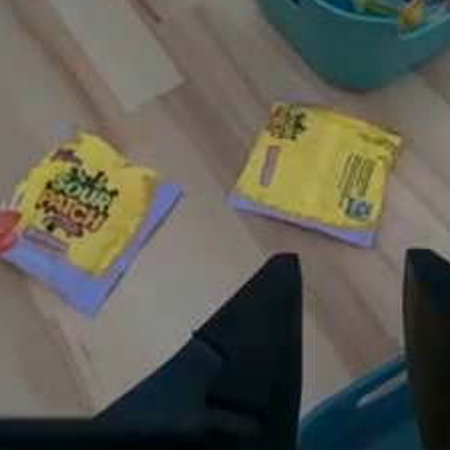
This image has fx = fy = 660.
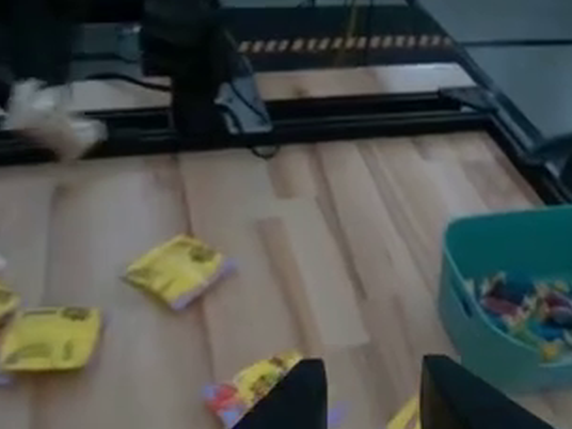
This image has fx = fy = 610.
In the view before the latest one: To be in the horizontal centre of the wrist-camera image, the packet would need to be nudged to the left.
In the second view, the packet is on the left.
